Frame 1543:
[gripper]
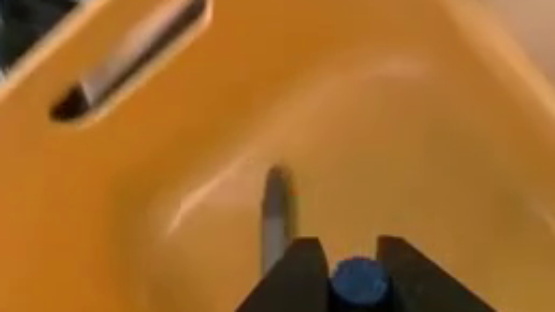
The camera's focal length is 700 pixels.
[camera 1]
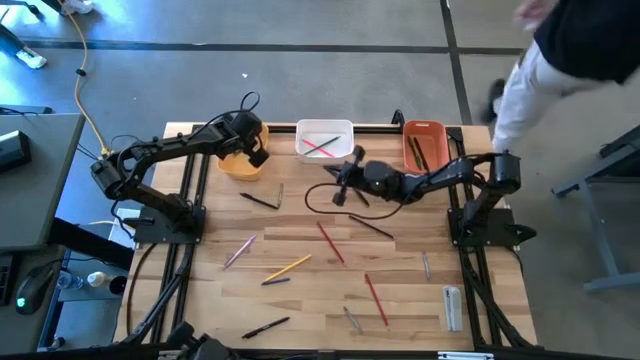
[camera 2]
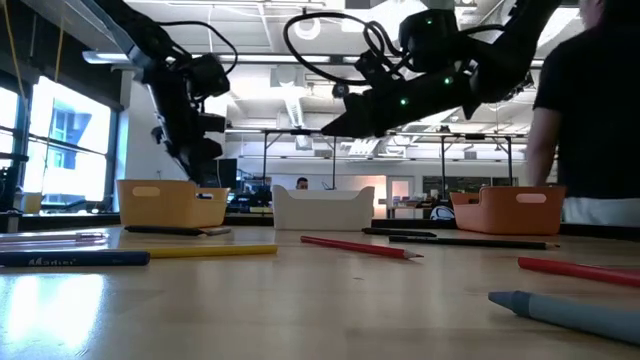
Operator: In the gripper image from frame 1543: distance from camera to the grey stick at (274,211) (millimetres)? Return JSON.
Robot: {"value_mm": 198}
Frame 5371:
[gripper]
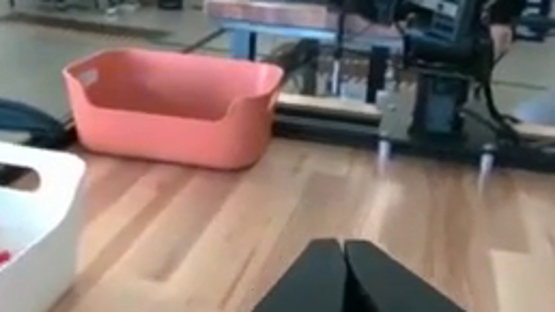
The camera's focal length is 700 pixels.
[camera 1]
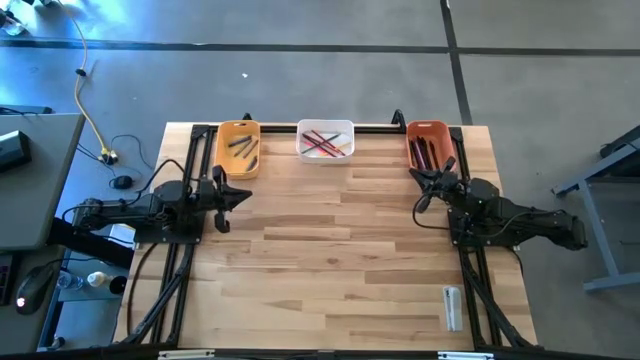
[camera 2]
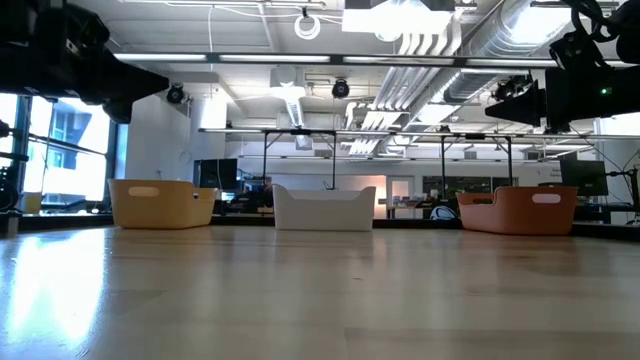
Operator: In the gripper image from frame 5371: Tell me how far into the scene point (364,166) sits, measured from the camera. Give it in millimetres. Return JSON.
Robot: {"value_mm": 719}
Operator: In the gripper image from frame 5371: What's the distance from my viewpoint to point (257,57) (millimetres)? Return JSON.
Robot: {"value_mm": 1904}
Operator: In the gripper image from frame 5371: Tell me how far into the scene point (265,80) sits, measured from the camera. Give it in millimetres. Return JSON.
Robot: {"value_mm": 731}
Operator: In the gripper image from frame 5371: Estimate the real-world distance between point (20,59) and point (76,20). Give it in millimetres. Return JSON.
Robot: {"value_mm": 800}
